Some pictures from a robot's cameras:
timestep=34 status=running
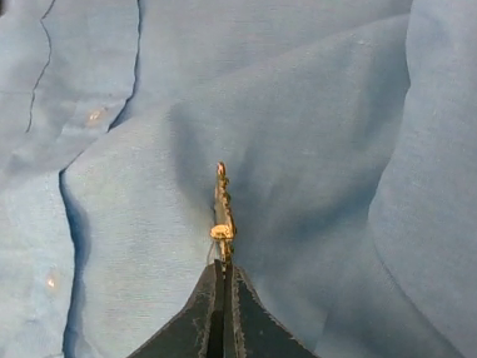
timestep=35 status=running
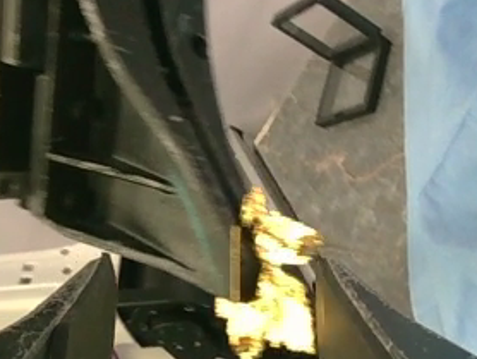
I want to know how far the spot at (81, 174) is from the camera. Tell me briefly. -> Close to 21.8 centimeters.
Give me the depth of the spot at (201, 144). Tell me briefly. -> Maybe 19.3 centimeters.
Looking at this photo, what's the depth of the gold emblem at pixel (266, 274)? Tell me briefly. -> Looks like 17.8 centimeters.
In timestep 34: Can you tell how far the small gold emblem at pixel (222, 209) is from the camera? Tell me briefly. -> Depth: 16.8 centimeters.
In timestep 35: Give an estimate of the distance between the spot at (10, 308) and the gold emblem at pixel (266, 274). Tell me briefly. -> ~31.4 centimeters
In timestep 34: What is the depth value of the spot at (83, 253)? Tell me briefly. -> The spot at (83, 253) sits about 18.4 centimeters away.
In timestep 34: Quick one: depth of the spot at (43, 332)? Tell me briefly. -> Approximately 18.4 centimeters.
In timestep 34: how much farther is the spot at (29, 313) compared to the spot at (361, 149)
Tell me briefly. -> by 2.7 centimeters
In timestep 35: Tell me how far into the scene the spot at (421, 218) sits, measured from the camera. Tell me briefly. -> Somewhere near 39.4 centimeters.
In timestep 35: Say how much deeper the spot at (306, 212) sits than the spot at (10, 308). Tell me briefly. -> About 13.0 centimeters further away.
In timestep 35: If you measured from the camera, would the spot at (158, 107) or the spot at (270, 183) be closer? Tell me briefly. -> The spot at (158, 107), it seems.
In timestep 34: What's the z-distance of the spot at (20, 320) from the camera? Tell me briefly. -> 19.3 centimeters, roughly.
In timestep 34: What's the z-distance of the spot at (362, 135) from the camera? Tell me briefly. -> About 16.5 centimeters from the camera.
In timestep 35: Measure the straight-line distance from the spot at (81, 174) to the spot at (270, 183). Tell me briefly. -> 43.3 centimeters
